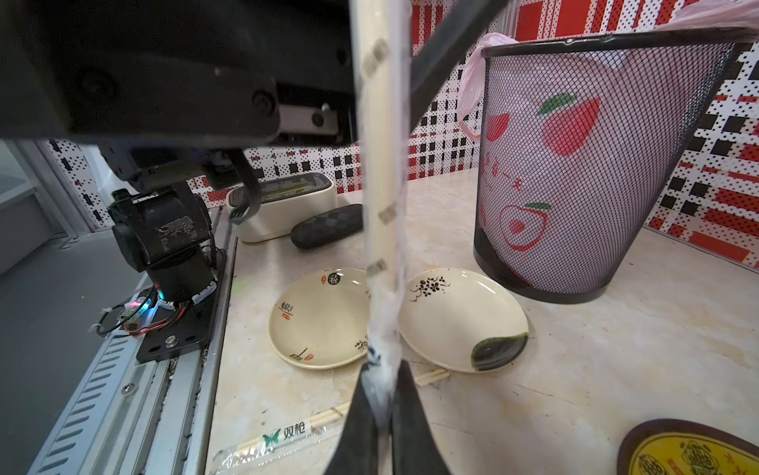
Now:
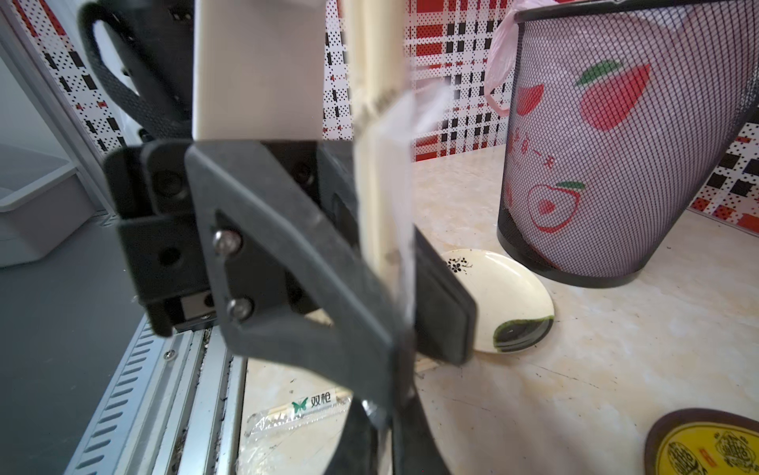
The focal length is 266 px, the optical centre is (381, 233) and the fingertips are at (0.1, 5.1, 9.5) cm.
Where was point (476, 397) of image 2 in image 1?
[456, 419]
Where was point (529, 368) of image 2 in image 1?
[506, 386]
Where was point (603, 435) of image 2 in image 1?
[579, 451]
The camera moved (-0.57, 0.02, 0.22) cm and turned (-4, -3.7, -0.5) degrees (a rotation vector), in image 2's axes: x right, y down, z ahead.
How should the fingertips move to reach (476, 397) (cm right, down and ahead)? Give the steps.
In image 1: (456, 419)
Lens distortion: small
Corrected for the turn = (456, 419) rotated by (4, 3.7, 0.5) degrees = (470, 397)
Parallax in x = 470 - 476 = -6 px, too small to triangulate
Depth ~ 24.2 cm
Right of the camera ~ 8.7 cm
Down from the camera ~ 13.9 cm
Offset = (right, down, depth) - fingertips = (8.7, 13.9, 24.2) - (0.1, 5.1, 9.5) = (8.6, 8.8, 14.7) cm
Would the fingertips close on that exact spot? no
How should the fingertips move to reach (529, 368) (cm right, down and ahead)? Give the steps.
In image 1: (506, 386)
Lens distortion: small
Corrected for the turn = (506, 386) rotated by (4, 3.7, 0.5) degrees = (521, 368)
Parallax in x = 521 - 529 = -8 px, too small to triangulate
Depth ~ 26.1 cm
Right of the camera ~ 14.5 cm
Down from the camera ~ 12.3 cm
Offset = (right, down, depth) - fingertips = (14.5, 12.3, 26.1) - (0.1, 5.1, 9.5) = (14.4, 7.2, 16.6) cm
Would the fingertips close on that exact spot? no
